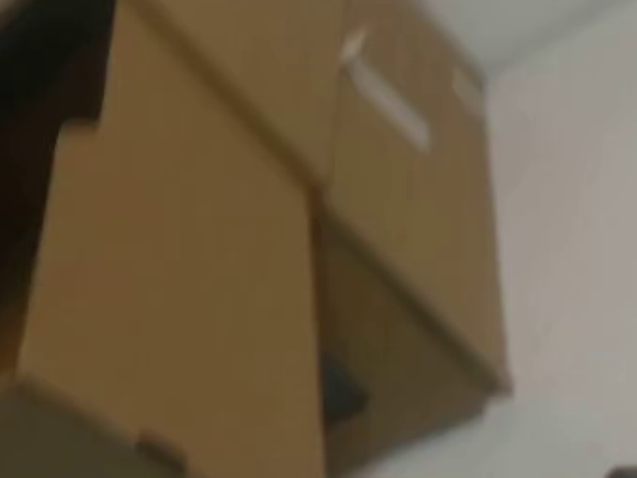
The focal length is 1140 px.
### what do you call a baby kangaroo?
A baby kangaroo is called a joey.

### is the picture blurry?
yes, quite blurry

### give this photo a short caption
A blurry, tilted view of brown cardboard against a pale background.

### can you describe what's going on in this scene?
Brown cardboard with folded-out panels fills most of the view, with a couple of whitish strips on its upper part. A small dark shape shows in the shadowy gap between panels, and a pale, plain surface is on the right. The whole shot is tilted and out of focus.

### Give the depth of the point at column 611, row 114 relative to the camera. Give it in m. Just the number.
0.601

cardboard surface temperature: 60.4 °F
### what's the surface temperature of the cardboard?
The cardboard's surface temperature is 60.4 °F.

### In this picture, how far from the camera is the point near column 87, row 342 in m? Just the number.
0.309

